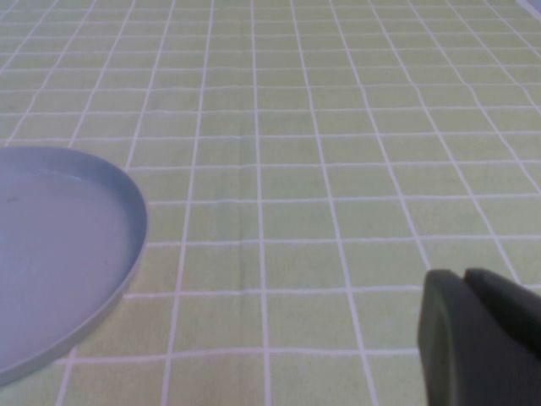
**When you look at this photo, can you tell me which of the two, the point at [81, 200] or the point at [161, 135], is positioned farther away from the camera that took it?**
The point at [161, 135].

**Under 300 mm from the camera, the point at [99, 61]?**
No.

**Kindly provide the distance between the point at [161, 135] and the point at [256, 40]. (Unit: mm)**
210 mm.

**Give an estimate of the distance between the point at [383, 138] and the point at [108, 331]. (Unit: mm)**
264 mm.

**What depth does the camera see the point at [472, 37] at (mm)?**
580 mm.

**quick check: the point at [108, 331] or the point at [383, 138] closer to cam?**
The point at [108, 331].

**Camera-to-point at [256, 40] range (mm)?**
571 mm.

